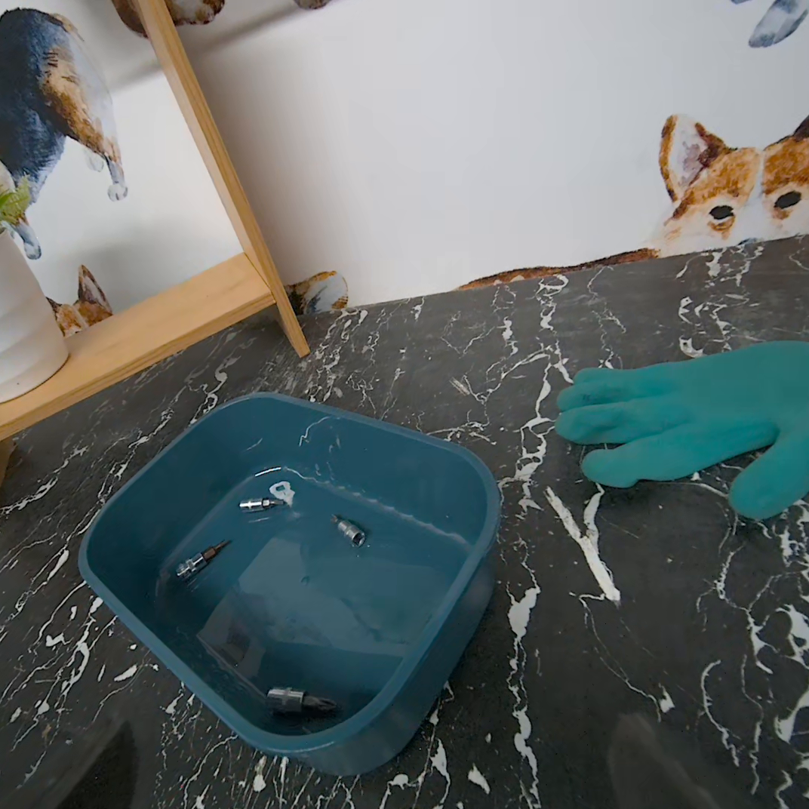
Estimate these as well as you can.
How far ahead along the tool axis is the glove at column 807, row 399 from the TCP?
208mm.
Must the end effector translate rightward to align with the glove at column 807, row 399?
Yes.
